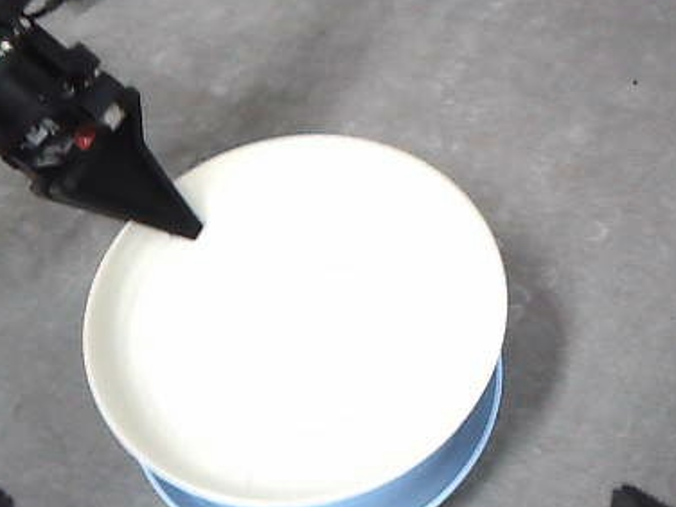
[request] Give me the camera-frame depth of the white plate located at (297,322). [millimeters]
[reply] 392 millimeters.
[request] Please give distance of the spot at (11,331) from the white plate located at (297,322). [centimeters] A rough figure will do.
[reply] 21 centimeters.
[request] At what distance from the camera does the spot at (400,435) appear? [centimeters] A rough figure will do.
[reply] 34 centimeters.
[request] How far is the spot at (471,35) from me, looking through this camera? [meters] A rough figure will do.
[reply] 0.60 meters.
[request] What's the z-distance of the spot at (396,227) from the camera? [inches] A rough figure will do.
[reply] 16 inches.
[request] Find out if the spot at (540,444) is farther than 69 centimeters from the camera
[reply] No.
